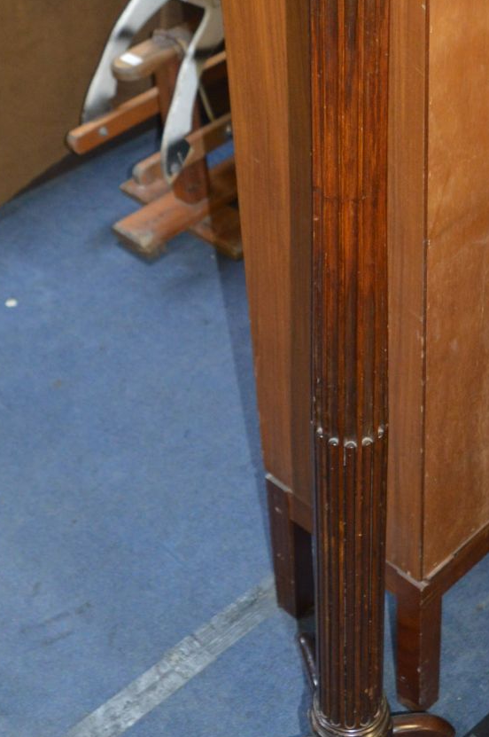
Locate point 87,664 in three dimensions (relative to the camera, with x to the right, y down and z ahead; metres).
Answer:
(-0.24, 0.44, 2.13)

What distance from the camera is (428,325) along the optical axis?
5.36 feet

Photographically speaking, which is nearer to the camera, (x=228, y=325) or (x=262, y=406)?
(x=262, y=406)

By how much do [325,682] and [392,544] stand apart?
0.26m

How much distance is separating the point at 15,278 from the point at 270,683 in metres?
1.16

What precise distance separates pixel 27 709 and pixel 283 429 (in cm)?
56

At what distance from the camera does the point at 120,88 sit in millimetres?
3140

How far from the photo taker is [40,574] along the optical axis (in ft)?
7.47

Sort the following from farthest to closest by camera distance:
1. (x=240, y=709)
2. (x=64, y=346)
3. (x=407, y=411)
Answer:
(x=64, y=346) → (x=240, y=709) → (x=407, y=411)

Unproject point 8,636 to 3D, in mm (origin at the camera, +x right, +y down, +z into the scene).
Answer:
(-363, 407, 2183)

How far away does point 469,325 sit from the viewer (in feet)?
5.64

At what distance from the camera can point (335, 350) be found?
140 cm

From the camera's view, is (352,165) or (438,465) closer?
(352,165)

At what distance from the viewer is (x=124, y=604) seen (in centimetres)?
222

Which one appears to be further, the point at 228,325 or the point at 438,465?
the point at 228,325

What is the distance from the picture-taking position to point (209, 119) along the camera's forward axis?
307 centimetres

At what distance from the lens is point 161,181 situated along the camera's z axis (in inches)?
119

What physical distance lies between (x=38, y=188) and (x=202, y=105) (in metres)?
0.43

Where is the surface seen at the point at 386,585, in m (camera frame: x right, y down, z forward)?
(0.21, 0.31, 2.01)

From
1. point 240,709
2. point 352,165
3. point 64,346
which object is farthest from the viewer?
point 64,346

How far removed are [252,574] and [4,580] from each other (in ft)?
1.32

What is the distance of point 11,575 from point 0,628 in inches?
4.2

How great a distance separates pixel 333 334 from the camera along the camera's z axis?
139 centimetres
